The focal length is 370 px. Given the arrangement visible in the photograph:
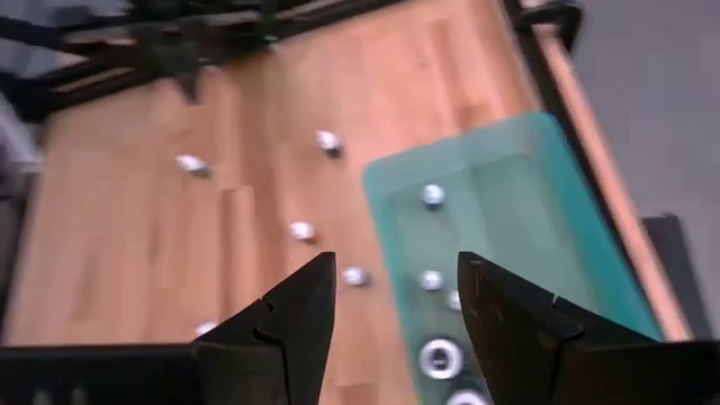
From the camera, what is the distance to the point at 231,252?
0.439m

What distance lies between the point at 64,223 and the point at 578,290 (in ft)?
2.157

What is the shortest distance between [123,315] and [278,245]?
0.216 m

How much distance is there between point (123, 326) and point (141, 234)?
0.116 m

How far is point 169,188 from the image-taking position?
1.619 feet

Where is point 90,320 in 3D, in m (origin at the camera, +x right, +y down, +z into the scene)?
(-0.345, 0.146, 0.454)

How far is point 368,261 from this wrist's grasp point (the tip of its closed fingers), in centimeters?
29.1

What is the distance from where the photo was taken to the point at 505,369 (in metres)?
0.077

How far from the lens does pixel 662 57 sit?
122.9cm

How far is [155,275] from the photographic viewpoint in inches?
17.85

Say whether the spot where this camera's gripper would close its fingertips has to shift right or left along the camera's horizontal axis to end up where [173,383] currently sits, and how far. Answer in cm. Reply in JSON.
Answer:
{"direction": "left", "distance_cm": 2.9}

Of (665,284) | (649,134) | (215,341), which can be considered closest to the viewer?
(215,341)

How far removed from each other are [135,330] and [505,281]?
486 mm

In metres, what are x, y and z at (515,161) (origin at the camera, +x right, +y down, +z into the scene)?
(0.163, -0.046, 0.394)

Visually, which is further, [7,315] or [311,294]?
[7,315]

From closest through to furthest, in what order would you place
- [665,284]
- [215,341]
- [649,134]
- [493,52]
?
[215,341] → [665,284] → [493,52] → [649,134]

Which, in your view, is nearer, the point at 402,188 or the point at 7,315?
the point at 402,188

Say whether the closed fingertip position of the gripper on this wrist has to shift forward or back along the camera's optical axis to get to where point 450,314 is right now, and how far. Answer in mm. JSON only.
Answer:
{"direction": "forward", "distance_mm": 250}

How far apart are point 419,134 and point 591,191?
19.0 cm

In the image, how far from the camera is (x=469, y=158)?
0.409 metres

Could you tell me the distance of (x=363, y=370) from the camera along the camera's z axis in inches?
14.19

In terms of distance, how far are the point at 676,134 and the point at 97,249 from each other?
1.523 meters

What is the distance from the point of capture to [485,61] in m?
0.443

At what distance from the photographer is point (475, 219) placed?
1.262 ft

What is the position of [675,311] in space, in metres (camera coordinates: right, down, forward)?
(0.272, 0.094, 0.317)

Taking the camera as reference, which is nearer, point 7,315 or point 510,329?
point 510,329

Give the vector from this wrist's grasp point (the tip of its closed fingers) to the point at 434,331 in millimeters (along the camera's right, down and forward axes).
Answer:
(58, 107, 249)
